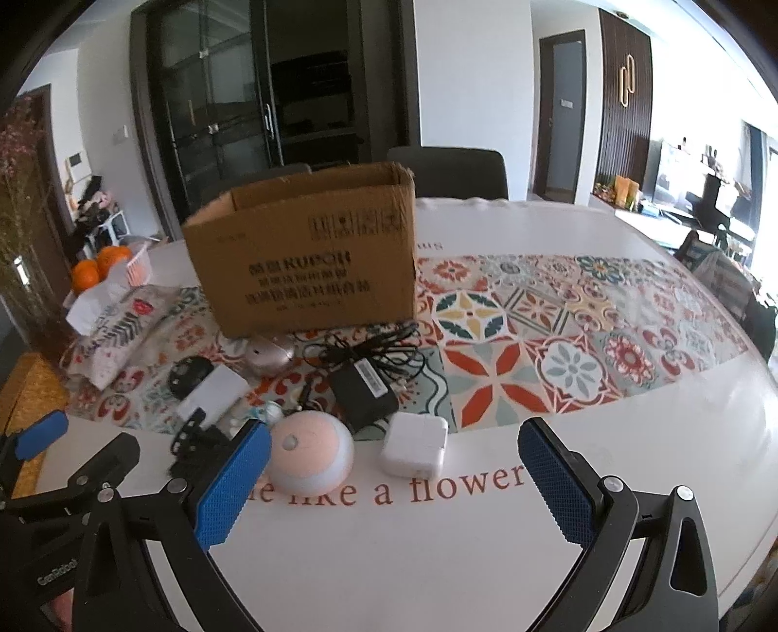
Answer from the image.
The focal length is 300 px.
### open gripper how much for the white power adapter at (414, 442), in cm?
About 4.3 cm.

### Between the white power adapter at (414, 442) and the patterned cloth at (520, 336), which is at greater depth?
The patterned cloth.

### Please report the distance between the lens and the cardboard box at (306, 251). Use cm.
About 26.2 cm.

